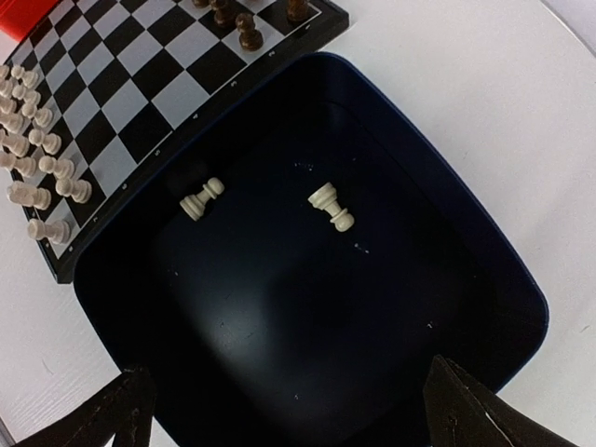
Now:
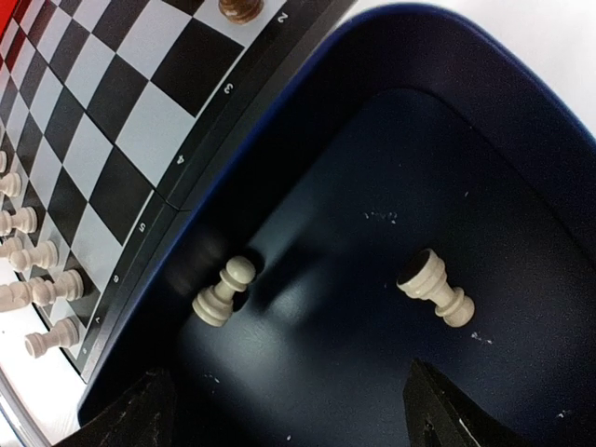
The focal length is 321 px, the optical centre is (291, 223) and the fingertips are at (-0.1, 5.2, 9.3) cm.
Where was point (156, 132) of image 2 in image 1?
[183, 99]
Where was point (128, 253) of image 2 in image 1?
[140, 169]
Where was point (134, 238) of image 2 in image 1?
[148, 159]
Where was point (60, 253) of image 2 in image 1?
[76, 170]
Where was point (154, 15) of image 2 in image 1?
[195, 32]
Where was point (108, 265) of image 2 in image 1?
[120, 178]
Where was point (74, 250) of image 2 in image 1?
[92, 167]
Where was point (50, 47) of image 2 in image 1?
[106, 29]
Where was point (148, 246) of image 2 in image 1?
[157, 163]
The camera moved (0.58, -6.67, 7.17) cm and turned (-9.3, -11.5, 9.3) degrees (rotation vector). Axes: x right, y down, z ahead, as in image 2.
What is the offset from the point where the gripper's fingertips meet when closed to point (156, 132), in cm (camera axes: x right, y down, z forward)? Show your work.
Match in image 1: (183, 99)
Lens distortion: too large to triangulate
Depth by eye ≈ 11.5 cm
Right of the camera ≈ -5.3 cm
Down from the camera ≈ -3.6 cm
Offset = (right, down, depth) − fingertips = (-5.3, -3.6, 11.5) − (-0.1, 5.2, 9.3) = (-5.2, -8.8, 2.2) cm
Between the fingers? no
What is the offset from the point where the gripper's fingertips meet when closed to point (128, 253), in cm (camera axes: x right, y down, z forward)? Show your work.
Match in image 1: (140, 169)
Lens distortion: significant, but it mostly cancels in the depth
With the camera's turn undone = (140, 169) rotated by (9.3, 11.5, -9.3) degrees = (199, 139)
Shift in y = 139 − 253 = -114 px
Pixels from centre = 139 − 223 = -84 px
Depth = (focal length × move down − pixels from centre × move ahead) / shift = (321 × (-6.67) − (-84) × 7.17) / (-114) = (-2141.07 − (-602.28)) / (-114) = -1538.79 / (-114) = 13.5 cm
Right of the camera ≈ -7.6 cm
Down from the camera ≈ 1.4 cm
Offset = (right, down, depth) − fingertips = (-7.6, 1.4, 13.5) − (-0.1, 5.2, 9.3) = (-7.5, -3.8, 4.2) cm
Between the fingers? no
